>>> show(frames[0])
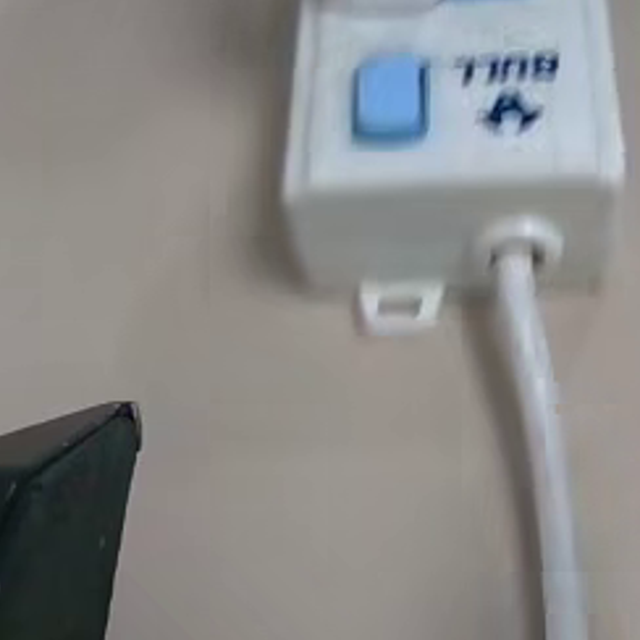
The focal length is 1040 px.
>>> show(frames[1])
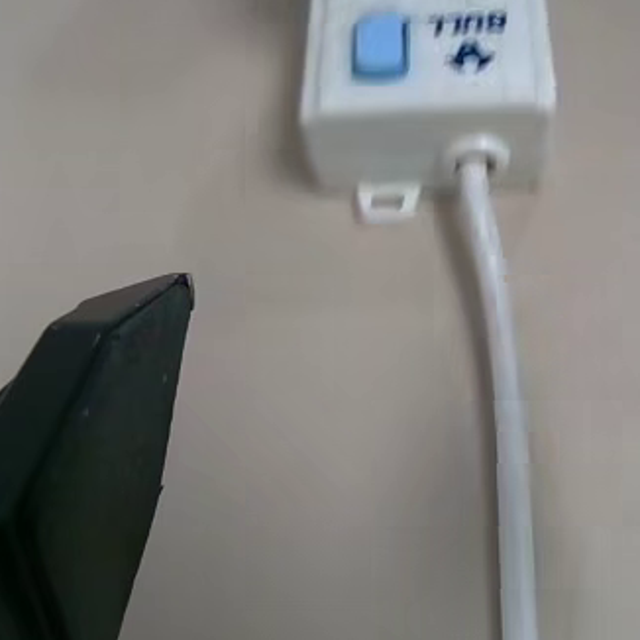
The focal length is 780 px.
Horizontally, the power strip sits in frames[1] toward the right.
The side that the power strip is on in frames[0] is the right.
